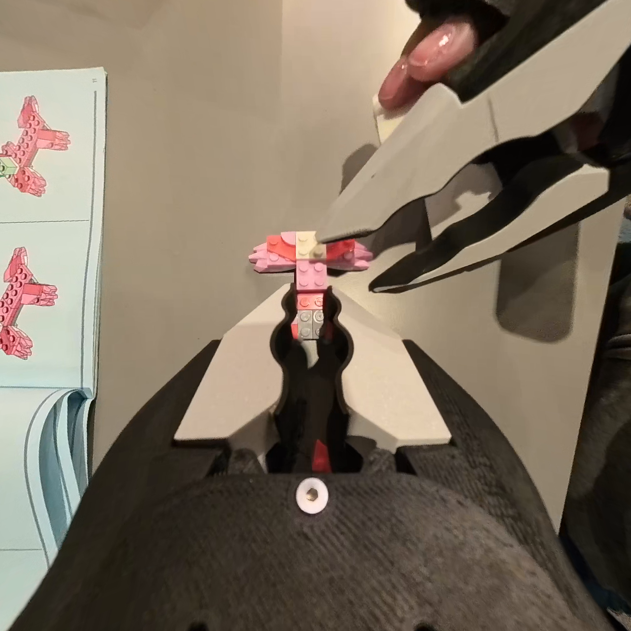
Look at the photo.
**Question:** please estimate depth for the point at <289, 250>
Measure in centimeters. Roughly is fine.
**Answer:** 14

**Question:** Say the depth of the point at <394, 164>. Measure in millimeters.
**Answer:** 87

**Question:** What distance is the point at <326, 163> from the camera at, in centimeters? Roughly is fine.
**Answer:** 16

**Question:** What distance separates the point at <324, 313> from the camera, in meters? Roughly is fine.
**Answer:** 0.14

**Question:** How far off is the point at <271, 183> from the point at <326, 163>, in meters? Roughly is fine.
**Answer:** 0.04

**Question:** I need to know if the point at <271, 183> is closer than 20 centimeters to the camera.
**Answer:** Yes.

